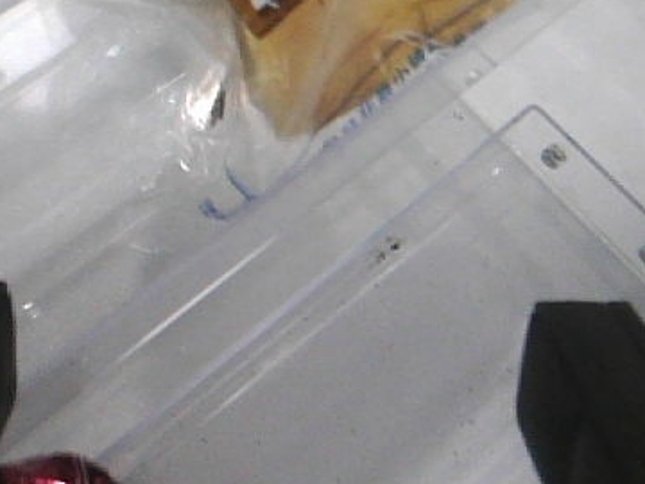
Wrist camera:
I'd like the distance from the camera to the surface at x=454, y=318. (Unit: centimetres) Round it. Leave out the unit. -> 32
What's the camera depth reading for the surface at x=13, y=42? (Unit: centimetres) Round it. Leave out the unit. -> 34
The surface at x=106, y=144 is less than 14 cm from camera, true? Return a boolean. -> False
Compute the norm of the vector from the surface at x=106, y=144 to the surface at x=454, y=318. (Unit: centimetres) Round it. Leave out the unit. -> 14
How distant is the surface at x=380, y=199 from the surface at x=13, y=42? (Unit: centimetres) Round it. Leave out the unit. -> 16
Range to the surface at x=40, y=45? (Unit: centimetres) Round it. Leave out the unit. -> 34
